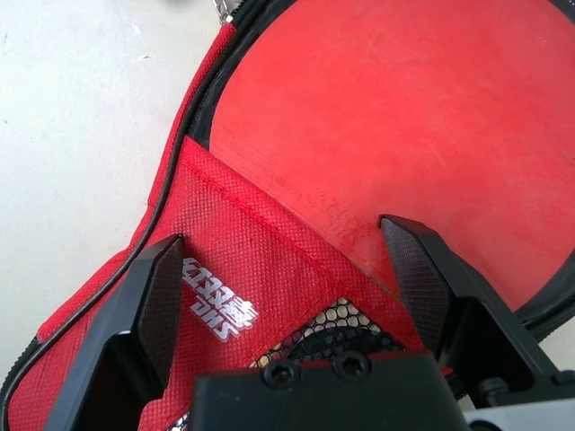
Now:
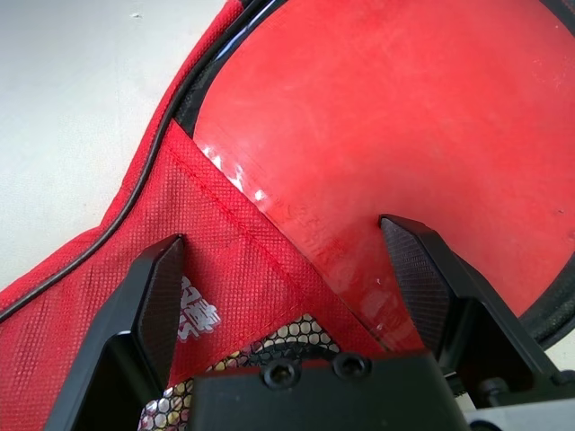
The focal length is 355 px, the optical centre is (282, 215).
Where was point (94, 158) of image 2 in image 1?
[121, 185]
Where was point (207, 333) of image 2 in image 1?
[246, 329]
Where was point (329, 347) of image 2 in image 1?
[370, 328]
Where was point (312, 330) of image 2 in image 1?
[349, 314]
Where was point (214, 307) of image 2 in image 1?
[249, 303]
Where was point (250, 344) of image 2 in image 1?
[290, 334]
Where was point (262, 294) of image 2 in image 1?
[295, 286]
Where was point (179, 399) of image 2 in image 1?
hidden
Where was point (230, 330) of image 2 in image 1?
[269, 323]
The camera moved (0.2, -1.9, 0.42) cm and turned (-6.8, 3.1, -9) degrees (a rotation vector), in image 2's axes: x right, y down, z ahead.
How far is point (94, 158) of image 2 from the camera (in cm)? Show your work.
Same point in image 1: (121, 185)
Lens distortion: small
Corrected for the turn = (121, 185) rotated by (6.8, -3.1, 9) degrees = (104, 113)
Disparity in y = 113 - 158 = -45 px
Pixels from centre = 113 - 215 = -102 px
Depth = (focal length * move down - pixels from centre * move ahead) / disparity = (355 * (-1.9) - (-102) * 0.42) / (-45) = (-674.5 - (-42.84)) / (-45) = -631.66 / (-45) = 14.0 cm
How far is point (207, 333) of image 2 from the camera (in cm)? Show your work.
Same point in image 1: (246, 329)
Lens distortion: small
Corrected for the turn = (246, 329) rotated by (6.8, -3.1, 9) degrees = (214, 277)
Disparity in y = 277 - 333 = -56 px
Pixels from centre = 277 - 215 = 62 px
Depth = (focal length * move down - pixels from centre * move ahead) / disparity = (355 * (-1.9) - 62 * 0.42) / (-56) = (-674.5 - 26.04) / (-56) = -700.54 / (-56) = 12.5 cm
